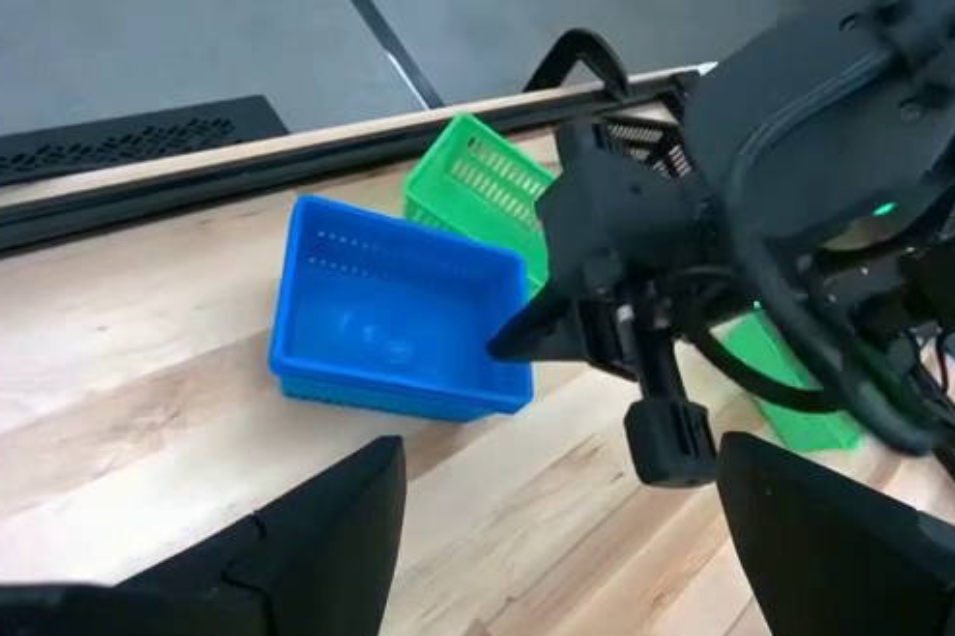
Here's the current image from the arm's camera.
Assuming the blue basket near x=403, y=292 stays put, should the green basket near x=474, y=184 be carried down or up in the picture to reach it?
down
Is the blue basket near x=403, y=292 to be moved right or left in the image to line up with the gripper, which stays still?
right
The gripper should back off from the green basket near x=474, y=184; which way should it move sideways?
right
do the fingertips overshoot the blue basket near x=403, y=292 when the gripper goes 20 centimetres forward?
no
